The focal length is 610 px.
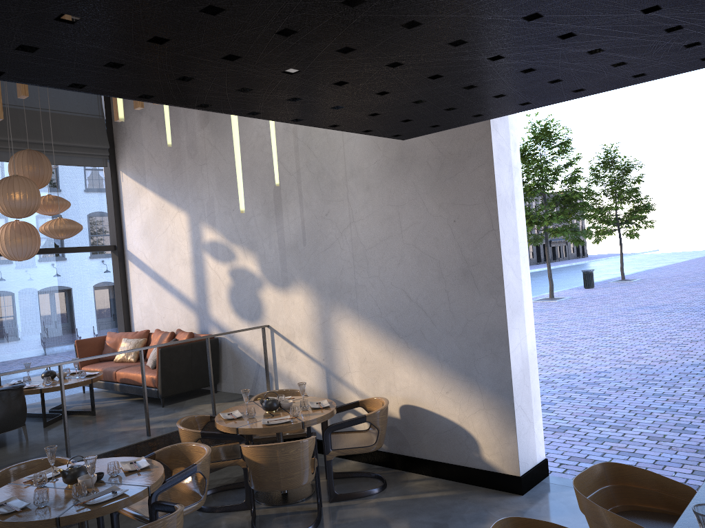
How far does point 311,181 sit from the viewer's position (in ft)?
21.1

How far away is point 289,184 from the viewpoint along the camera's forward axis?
667cm

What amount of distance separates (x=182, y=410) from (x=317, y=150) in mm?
3258

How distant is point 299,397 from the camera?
19.8 feet

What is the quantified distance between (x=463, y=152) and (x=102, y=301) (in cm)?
619

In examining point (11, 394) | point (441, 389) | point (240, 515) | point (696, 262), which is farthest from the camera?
point (696, 262)

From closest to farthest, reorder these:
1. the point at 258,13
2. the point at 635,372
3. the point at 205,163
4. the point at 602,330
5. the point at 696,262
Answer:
1. the point at 258,13
2. the point at 205,163
3. the point at 635,372
4. the point at 602,330
5. the point at 696,262

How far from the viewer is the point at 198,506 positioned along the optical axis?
14.3ft

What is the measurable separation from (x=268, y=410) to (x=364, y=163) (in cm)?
249

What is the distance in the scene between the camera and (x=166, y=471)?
5896mm

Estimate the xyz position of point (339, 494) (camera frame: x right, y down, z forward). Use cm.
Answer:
(-12, 199, 526)

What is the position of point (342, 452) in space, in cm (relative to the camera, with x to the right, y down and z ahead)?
(-9, 163, 526)

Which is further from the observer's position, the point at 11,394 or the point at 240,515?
the point at 11,394

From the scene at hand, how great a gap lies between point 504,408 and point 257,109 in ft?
15.4

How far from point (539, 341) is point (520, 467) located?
8.49 m

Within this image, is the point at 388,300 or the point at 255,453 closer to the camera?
the point at 255,453

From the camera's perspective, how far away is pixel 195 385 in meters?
7.37

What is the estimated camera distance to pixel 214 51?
25.0 inches

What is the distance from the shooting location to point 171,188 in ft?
26.8

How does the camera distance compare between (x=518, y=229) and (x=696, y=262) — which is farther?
(x=696, y=262)

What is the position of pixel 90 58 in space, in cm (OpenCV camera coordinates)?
(-27, -21, 63)

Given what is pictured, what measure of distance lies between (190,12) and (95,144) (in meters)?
9.15

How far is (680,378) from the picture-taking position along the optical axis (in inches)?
346
